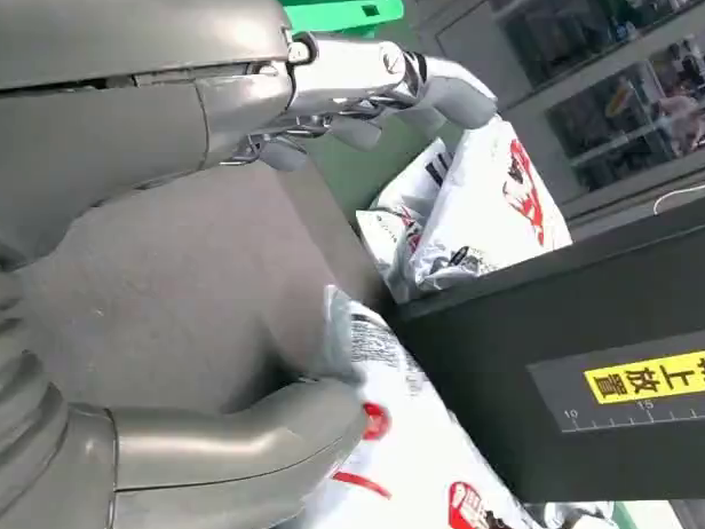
Is it the spot at pixel (557, 365) or the spot at pixel (456, 401) that's closer to the camera?
=> The spot at pixel (557, 365).
What is the depth value of the spot at pixel (616, 324)?
=> About 22.9 centimeters.
how far away is the spot at pixel (484, 308) from the camera in this shot
=> Maybe 26.2 centimeters.
